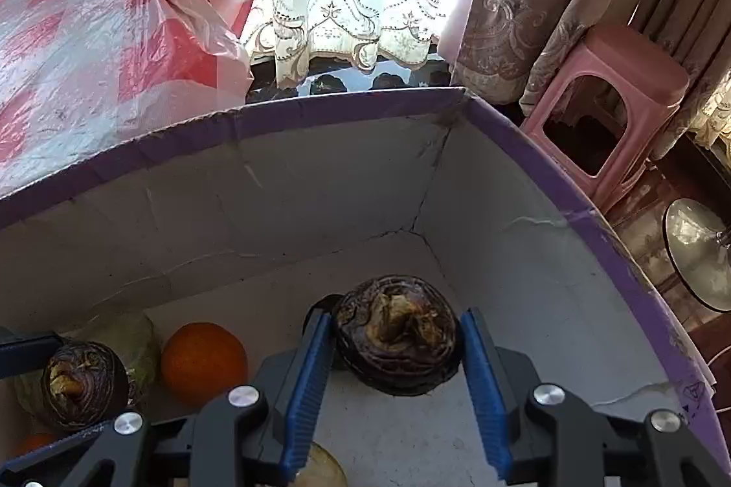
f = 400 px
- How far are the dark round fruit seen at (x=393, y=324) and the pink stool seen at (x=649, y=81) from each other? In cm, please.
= 90
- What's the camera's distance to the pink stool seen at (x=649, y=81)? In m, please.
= 0.72
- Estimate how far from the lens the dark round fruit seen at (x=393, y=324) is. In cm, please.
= 11
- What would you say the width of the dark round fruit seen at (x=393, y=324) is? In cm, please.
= 4
